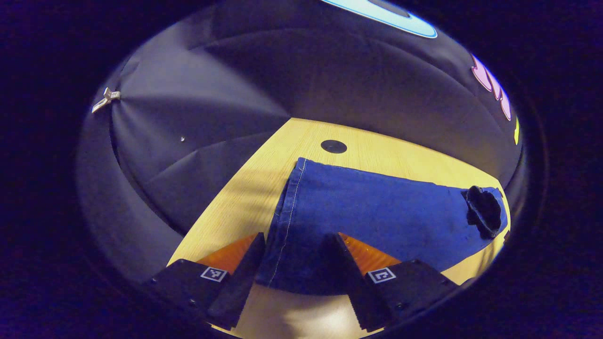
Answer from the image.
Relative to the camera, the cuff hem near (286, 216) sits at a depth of 177 millimeters.
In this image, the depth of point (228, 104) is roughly 317 millimeters.
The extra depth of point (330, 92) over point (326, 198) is 110 millimeters.
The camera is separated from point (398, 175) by 256 millimeters.
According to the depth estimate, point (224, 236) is 153 millimeters from the camera.
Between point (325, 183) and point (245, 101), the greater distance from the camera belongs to point (245, 101).
